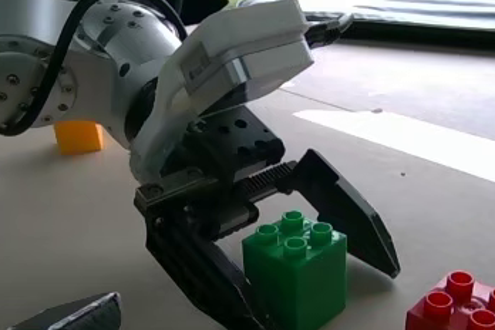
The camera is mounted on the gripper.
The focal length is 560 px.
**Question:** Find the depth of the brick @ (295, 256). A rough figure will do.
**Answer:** 213 mm.

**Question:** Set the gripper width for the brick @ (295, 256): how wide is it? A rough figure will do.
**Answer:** 41 mm.

